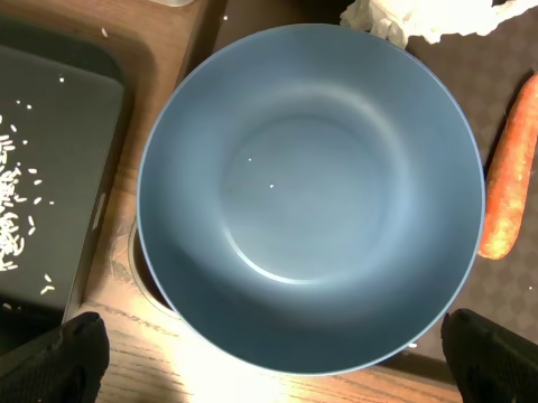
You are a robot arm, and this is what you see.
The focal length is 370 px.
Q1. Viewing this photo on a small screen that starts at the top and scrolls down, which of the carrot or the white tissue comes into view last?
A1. the carrot

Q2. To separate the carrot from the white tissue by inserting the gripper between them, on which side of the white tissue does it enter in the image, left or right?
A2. right

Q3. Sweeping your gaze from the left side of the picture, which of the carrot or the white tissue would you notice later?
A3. the carrot

